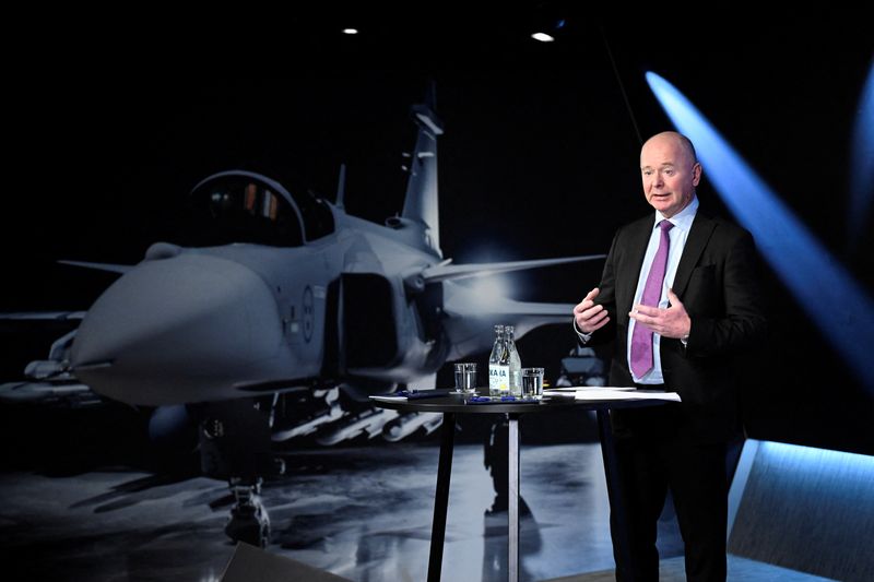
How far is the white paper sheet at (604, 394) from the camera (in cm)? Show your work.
Edges: (543, 392), (678, 395)
True size ≈ 35.4 cm
Size in pixels = √((678 − 543)² + (395 − 392)²) = 135 px
Focal length ≈ 820 px
Depth = focal length × true size / size in pixels = 820 × 35.4 / 135 = 215.0 cm
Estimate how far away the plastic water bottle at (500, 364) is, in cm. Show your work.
Edges: (496, 325), (500, 395)
True size ≈ 19.8 cm
Size in pixels = √((500 − 496)² + (395 − 325)²) = 70 px
Depth = focal length × true size / size in pixels = 820 × 19.8 / 70 = 231.9 cm
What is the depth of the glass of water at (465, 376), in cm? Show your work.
Edges: (466, 362), (465, 393)
True size ≈ 9.1 cm
Size in pixels = √((466 − 465)² + (393 − 362)²) = 31 px
Depth = focal length × true size / size in pixels = 820 × 9.1 / 31 = 240.7 cm
